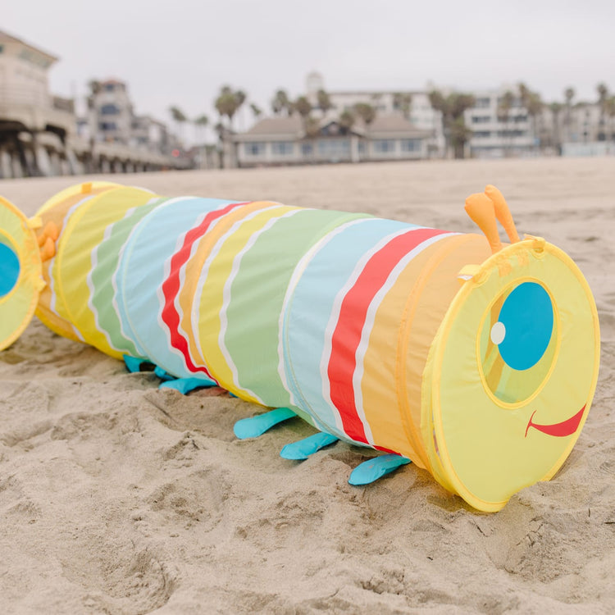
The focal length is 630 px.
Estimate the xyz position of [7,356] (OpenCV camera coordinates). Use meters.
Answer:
(-1.76, 0.29, 3.68)

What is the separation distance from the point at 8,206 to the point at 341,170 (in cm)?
1835

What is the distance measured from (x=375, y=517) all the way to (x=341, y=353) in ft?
1.73

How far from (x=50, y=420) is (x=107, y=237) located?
112cm

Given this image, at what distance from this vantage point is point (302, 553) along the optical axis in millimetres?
1780

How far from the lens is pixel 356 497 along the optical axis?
204 cm

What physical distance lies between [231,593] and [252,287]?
1.20m

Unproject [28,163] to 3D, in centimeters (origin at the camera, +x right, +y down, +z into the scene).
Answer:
(-1374, -708, 3084)

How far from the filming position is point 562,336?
207cm

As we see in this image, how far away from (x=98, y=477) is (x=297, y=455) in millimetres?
716

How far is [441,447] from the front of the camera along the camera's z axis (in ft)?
5.75

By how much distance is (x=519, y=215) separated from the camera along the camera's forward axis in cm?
668

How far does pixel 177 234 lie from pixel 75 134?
1407 inches

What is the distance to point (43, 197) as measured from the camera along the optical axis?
1144cm

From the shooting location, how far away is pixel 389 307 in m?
1.94

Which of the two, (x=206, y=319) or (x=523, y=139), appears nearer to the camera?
(x=206, y=319)

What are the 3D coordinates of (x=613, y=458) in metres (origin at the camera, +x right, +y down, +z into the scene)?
(1.06, 0.52, 2.16)

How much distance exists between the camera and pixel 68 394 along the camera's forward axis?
119 inches

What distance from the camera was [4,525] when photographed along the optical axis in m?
1.91

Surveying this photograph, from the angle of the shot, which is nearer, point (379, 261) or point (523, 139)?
point (379, 261)

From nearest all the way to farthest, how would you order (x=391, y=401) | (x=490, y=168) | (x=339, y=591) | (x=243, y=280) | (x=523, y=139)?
(x=339, y=591) → (x=391, y=401) → (x=243, y=280) → (x=490, y=168) → (x=523, y=139)

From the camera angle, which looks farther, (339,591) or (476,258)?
(476,258)

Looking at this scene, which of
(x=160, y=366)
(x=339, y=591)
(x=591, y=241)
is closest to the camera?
(x=339, y=591)
